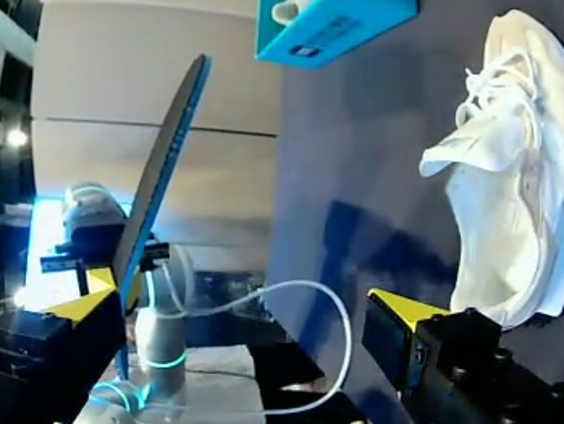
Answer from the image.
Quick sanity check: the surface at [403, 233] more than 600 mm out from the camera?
No.

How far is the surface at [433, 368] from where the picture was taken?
Around 70 mm.

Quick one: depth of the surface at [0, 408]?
Around 39 mm.

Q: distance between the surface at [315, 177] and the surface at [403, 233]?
Around 307 mm.

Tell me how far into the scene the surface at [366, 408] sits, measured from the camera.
Around 509 mm.

